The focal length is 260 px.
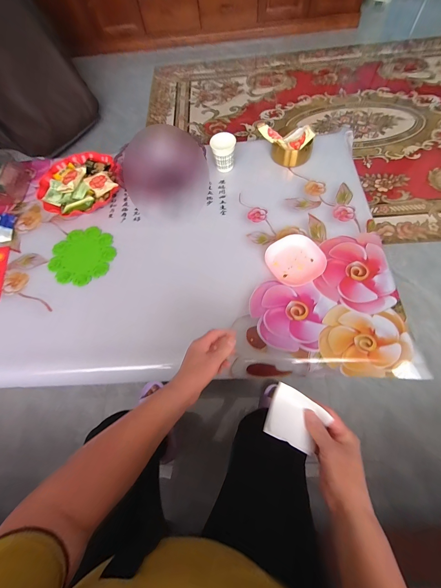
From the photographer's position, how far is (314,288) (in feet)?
1.968

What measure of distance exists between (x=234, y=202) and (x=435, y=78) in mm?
1857

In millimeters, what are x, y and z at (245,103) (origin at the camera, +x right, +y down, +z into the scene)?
(153, -1173, 1619)

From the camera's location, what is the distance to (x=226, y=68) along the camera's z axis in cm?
179.0

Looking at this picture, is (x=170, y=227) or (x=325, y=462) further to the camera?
(x=170, y=227)

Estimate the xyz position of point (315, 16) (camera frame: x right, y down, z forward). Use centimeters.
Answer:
(65.9, -192.7, 182.7)

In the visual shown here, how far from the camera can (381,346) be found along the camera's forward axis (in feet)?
1.770

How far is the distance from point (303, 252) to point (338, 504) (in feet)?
1.581

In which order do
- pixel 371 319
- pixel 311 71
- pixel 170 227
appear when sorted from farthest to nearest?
pixel 311 71 > pixel 170 227 > pixel 371 319

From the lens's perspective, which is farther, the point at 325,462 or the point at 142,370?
the point at 142,370

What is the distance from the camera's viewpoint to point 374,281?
23.57 inches

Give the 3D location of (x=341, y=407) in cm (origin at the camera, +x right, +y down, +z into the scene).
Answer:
(41.0, 38.5, 89.1)

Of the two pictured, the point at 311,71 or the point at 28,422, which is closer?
the point at 28,422

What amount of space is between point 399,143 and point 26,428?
6.945ft

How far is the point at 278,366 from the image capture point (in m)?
0.543

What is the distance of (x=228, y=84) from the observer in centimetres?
171.5

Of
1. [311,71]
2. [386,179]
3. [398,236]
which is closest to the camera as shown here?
[398,236]

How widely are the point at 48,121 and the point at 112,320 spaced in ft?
4.370

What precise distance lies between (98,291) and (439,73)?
2.332m

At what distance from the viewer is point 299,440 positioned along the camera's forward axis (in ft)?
1.199

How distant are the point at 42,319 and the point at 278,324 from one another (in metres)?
0.544

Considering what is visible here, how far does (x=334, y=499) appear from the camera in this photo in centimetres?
32.0

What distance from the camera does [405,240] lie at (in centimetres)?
113.6
